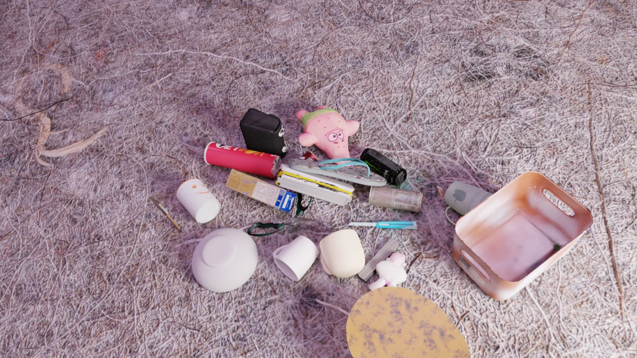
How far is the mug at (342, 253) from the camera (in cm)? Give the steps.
Edges: (342, 229), (342, 278)
Actual size parallel to the image plane ≈ 11.9 cm
Size in pixels = 278 − 229 = 49 px
Focal length ≈ 460 px
Distance = focal length × actual size / size in pixels = 460 × 11.9 / 49 = 111.7 cm
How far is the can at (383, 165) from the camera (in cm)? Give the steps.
Edges: (362, 152), (404, 180)
Actual size parallel to the image plane ≈ 14.1 cm
Size in pixels = √((404 − 362)² + (180 − 152)²) = 50 px
Distance = focal length × actual size / size in pixels = 460 × 14.1 / 50 = 129.7 cm
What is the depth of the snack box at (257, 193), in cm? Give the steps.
Edges: (228, 177), (293, 203)
Actual size parallel to the image plane ≈ 19.4 cm
Size in pixels = √((293 − 228)² + (203 − 177)²) = 70 px
Distance = focal length × actual size / size in pixels = 460 × 19.4 / 70 = 127.5 cm
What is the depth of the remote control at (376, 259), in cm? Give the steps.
Edges: (396, 240), (360, 279)
Actual size parallel to the image plane ≈ 13.1 cm
Size in pixels = √((396 − 360)² + (279 − 240)²) = 53 px
Distance = focal length × actual size / size in pixels = 460 × 13.1 / 53 = 113.7 cm
